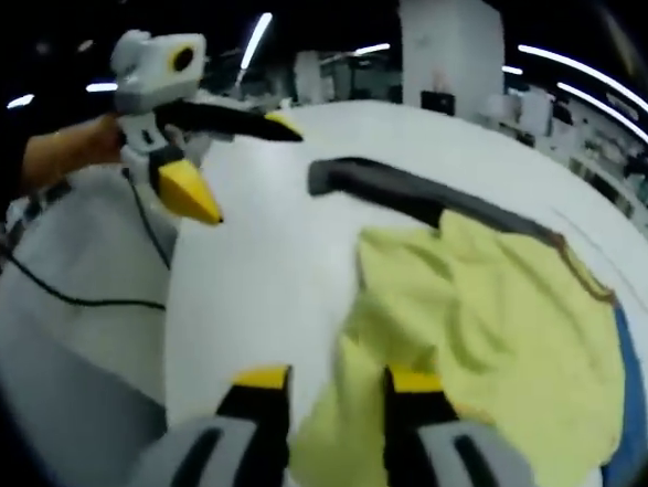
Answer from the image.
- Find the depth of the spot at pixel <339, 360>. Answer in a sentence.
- In camera coordinates, the spot at pixel <339, 360> has a depth of 0.130 m.
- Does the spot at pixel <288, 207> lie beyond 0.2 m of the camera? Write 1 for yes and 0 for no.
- 1
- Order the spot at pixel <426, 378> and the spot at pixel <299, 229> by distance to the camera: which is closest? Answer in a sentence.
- Weighing the spot at pixel <426, 378> against the spot at pixel <299, 229> for camera distance, the nearer is the spot at pixel <426, 378>.
